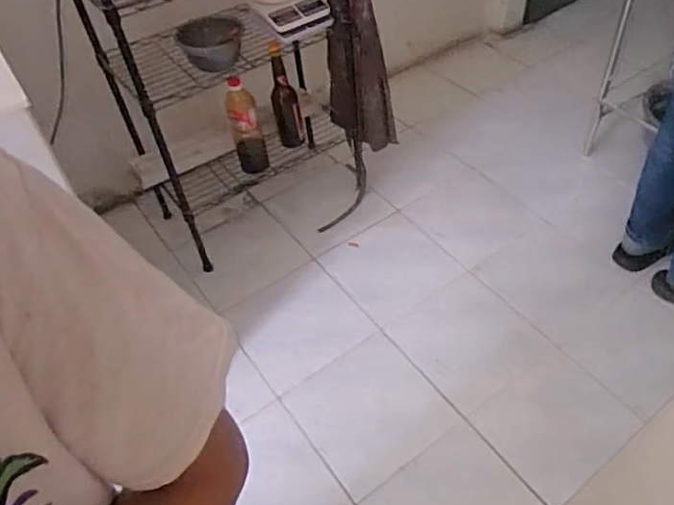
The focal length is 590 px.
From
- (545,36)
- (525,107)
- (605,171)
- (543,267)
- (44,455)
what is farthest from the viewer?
(545,36)

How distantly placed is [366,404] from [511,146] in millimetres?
1025

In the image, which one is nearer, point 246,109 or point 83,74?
point 83,74

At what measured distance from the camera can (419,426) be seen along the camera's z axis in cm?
127.5

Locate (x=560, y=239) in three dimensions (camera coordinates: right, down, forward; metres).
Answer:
(0.633, -0.038, 1.622)

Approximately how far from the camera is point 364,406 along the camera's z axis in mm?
1317

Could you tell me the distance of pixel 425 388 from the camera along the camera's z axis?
133.8 cm

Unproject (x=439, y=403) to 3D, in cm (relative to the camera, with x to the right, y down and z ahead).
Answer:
(23.1, 33.9, 130.9)

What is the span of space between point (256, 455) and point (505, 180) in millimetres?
1098

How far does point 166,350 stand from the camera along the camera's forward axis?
1.059 feet

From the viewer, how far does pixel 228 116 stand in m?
1.439

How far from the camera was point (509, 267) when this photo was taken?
5.066ft

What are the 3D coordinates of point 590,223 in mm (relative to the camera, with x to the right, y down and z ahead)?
(730, -83, 1645)

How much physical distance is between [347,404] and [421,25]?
141.4 centimetres

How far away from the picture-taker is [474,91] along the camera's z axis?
205.8 cm

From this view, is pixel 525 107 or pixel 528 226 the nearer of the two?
pixel 528 226

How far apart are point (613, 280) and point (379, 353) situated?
0.645 meters

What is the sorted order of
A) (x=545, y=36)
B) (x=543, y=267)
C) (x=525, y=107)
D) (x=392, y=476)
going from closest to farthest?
1. (x=392, y=476)
2. (x=543, y=267)
3. (x=525, y=107)
4. (x=545, y=36)

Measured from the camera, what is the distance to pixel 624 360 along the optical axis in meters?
1.325

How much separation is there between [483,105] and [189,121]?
3.496 feet

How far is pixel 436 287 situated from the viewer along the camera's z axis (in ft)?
4.935

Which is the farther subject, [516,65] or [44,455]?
[516,65]

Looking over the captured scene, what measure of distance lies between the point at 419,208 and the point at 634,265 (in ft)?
1.920
